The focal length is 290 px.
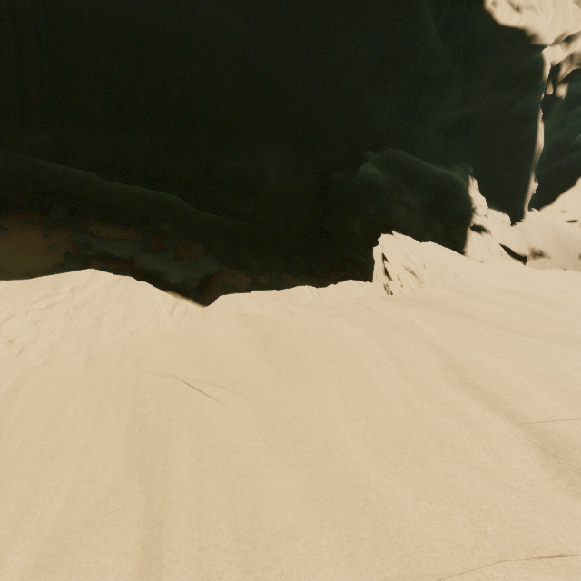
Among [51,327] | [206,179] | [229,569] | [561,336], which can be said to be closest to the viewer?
[229,569]

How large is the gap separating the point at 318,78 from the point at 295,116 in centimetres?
303

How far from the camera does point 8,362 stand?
22.7ft

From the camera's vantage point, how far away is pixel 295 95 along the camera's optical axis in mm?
20844

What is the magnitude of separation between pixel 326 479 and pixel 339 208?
81.8 feet

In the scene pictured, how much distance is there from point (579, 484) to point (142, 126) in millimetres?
22247

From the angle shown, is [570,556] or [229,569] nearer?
[570,556]

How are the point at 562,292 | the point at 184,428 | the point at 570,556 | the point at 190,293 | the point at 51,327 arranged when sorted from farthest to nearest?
the point at 190,293, the point at 51,327, the point at 562,292, the point at 184,428, the point at 570,556

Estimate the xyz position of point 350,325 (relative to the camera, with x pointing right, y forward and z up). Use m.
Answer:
(0.92, 4.45, -0.54)

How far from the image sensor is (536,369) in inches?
122

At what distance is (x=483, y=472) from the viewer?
2.46 meters

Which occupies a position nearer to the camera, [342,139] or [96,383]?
[96,383]

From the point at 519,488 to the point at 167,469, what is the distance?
10.4 feet

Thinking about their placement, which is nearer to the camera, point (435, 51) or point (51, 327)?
point (51, 327)

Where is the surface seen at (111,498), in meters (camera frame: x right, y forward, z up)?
(-1.80, 2.91, -2.09)

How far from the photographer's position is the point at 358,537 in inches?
85.0

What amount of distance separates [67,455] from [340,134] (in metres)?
26.1

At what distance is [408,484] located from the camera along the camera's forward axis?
2.41 m

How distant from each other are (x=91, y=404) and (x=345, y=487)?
12.2 ft

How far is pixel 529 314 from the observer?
4496 millimetres

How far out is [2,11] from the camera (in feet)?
44.1

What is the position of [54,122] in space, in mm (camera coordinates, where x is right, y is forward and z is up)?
(-13165, 16234, 9411)

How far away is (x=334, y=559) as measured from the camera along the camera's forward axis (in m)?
2.07
